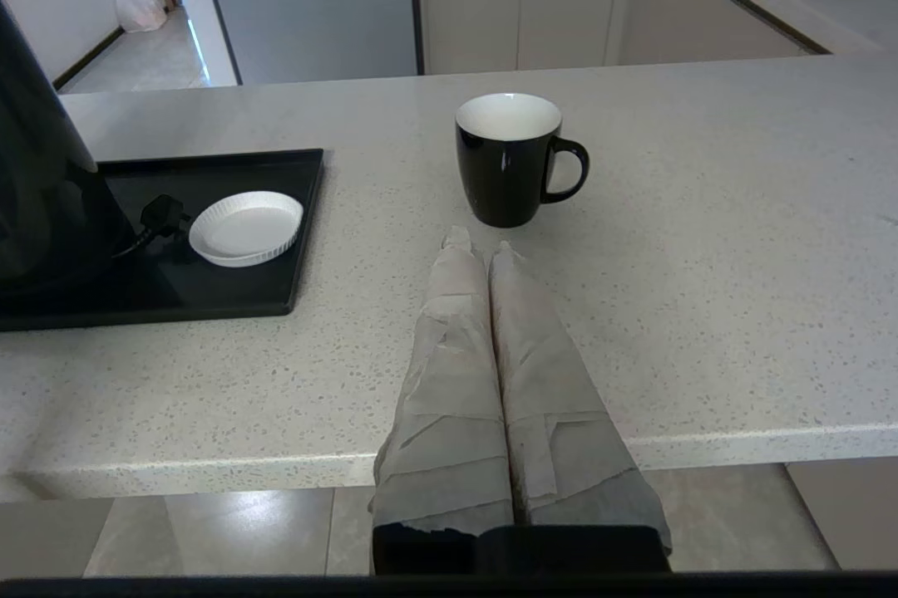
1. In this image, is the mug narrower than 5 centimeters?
No
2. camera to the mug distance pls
42.7 centimeters
